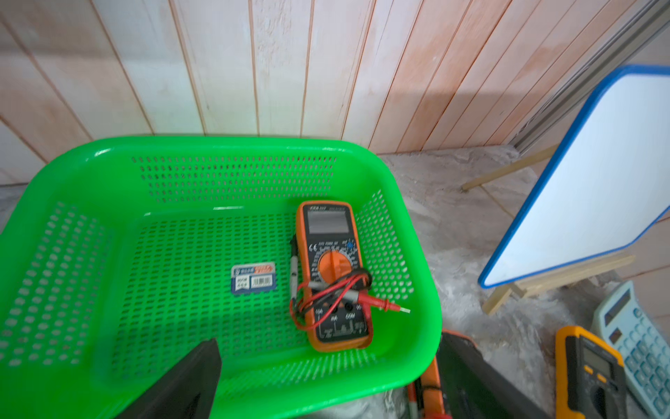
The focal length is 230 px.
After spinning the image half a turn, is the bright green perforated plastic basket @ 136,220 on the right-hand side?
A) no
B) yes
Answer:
B
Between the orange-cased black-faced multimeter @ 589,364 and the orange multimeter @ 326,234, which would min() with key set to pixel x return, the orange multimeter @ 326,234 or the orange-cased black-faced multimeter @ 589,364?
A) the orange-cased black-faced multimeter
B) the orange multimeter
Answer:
B
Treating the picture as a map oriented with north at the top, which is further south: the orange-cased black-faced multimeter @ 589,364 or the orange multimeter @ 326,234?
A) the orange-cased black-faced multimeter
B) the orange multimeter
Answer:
A
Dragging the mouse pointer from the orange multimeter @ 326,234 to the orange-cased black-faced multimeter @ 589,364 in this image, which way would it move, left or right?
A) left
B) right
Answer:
B
